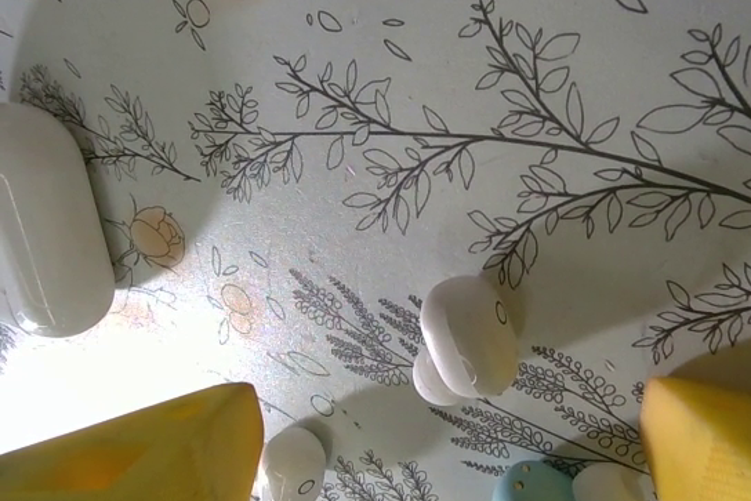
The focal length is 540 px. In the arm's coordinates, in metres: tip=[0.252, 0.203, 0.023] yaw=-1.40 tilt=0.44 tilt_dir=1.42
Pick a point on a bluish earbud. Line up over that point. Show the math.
Bluish earbud: pixel (532, 498)
Going straight down, the gripper lands at: (454, 403)
Error right in the image ≈ 0.012 m
Error up in the image ≈ -0.022 m
Image right, in the arm's axes = (cos(yaw), sin(yaw)) = (cos(-1.40), sin(-1.40)) = (0.170, -0.985)
Image up, in the arm's axes = (-sin(yaw), cos(yaw)) = (0.985, 0.170)
Move = error right × image right + error up × image up = 0.012 × (0.170, -0.985) + (-0.022) × (0.985, 0.170) = (-0.020, -0.016) m
New position = tip + move = (0.252, 0.203) + (-0.020, -0.016) = (0.232, 0.187) m
Distance to move = √((-0.020)² + (-0.016)²) = 0.026 m
Lined up before the move (within 0.02 m)? 0.026 ≥ 0.02, so no
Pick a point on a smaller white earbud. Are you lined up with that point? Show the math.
Smaller white earbud: pixel (291, 471)
Going straight down, the gripper lands at: (454, 403)
Error right in the image ≈ -0.041 m
Error up in the image ≈ -0.032 m
Image right, in the arm's axes = (cos(yaw), sin(yaw)) = (cos(-1.40), sin(-1.40)) = (0.170, -0.985)
Image up, in the arm's axes = (-sin(yaw), cos(yaw)) = (0.985, 0.170)
Move = error right × image right + error up × image up = -0.041 × (0.170, -0.985) + (-0.032) × (0.985, 0.170) = (-0.038, 0.035) m
New position = tip + move = (0.252, 0.203) + (-0.038, 0.035) = (0.214, 0.238) m
Distance to move = √((-0.038)² + 0.035²) = 0.052 m
Lined up (within 0.02 m)? 0.052 ≥ 0.02, so no
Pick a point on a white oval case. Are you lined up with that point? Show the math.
White oval case: pixel (49, 222)
Going straight down, the gripper lands at: (454, 403)
Error right in the image ≈ -0.101 m
Error up in the image ≈ 0.021 m
Image right, in the arm's axes = (cos(yaw), sin(yaw)) = (cos(-1.40), sin(-1.40)) = (0.170, -0.985)
Image up, in the arm's axes = (-sin(yaw), cos(yaw)) = (0.985, 0.170)
Move = error right × image right + error up × image up = -0.101 × (0.170, -0.985) + 0.021 × (0.985, 0.170) = (0.004, 0.103) m
New position = tip + move = (0.252, 0.203) + (0.004, 0.103) = (0.256, 0.306) m
Distance to move = √(0.004² + 0.103²) = 0.103 m
Lined up (within 0.02 m)? 0.103 ≥ 0.02, so no
